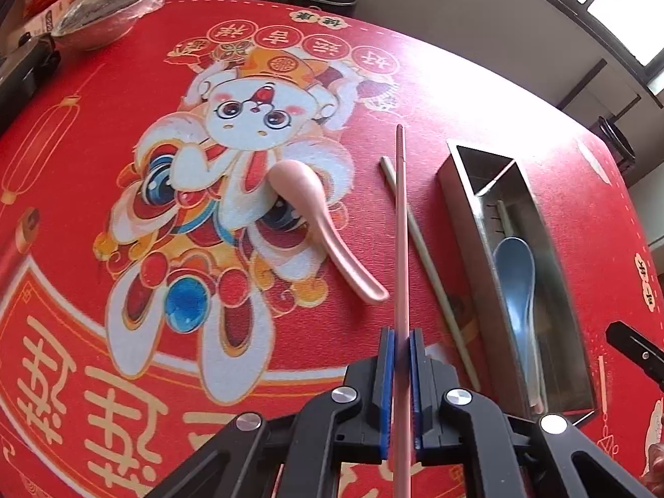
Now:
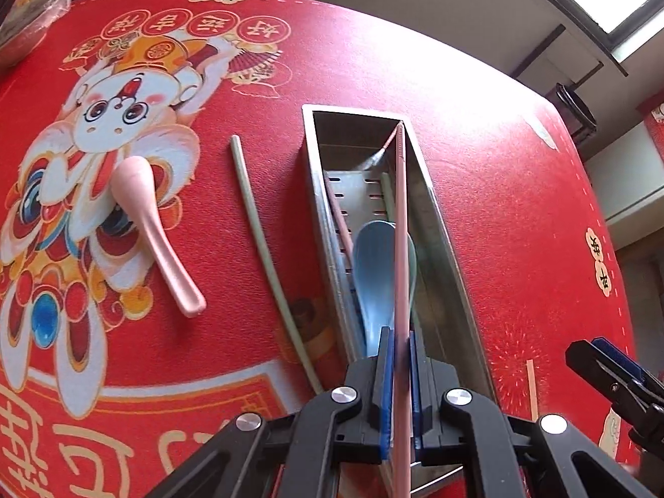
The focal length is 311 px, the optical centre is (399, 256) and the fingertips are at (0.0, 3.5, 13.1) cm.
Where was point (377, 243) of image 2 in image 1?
[511, 256]
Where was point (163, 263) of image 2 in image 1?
[341, 259]
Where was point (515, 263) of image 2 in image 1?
[588, 279]
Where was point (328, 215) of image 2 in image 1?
[483, 231]
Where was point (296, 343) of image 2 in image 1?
[453, 331]
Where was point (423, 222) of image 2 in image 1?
[534, 242]
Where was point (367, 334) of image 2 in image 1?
[513, 327]
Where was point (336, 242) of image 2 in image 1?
[489, 253]
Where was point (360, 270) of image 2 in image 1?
[500, 275]
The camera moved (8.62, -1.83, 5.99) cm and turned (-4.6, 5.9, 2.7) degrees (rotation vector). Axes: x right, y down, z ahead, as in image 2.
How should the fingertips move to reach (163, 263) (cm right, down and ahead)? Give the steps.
Match in image 1: (341, 259)
Lens distortion: too large to triangulate
Depth ≈ 15.7 cm
Right of the camera ≈ -15.1 cm
Down from the camera ≈ 0.5 cm
Offset = (right, down, depth) - fingertips = (-15.1, 0.5, 15.7) - (0.0, 3.5, 13.1) = (-15.1, -3.0, 2.6) cm
If I closed now, would that point be between the fingertips? no
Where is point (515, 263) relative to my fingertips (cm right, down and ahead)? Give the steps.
Match in image 1: (588, 279)
Lens distortion: too large to triangulate
Depth ≈ 31.2 cm
Right of the camera ≈ 12.3 cm
Down from the camera ≈ 0.7 cm
Offset = (right, down, depth) - fingertips = (12.3, 0.7, 31.2) - (0.0, 3.5, 13.1) = (12.3, -2.8, 18.1) cm
If I closed now, would that point be between the fingertips? no
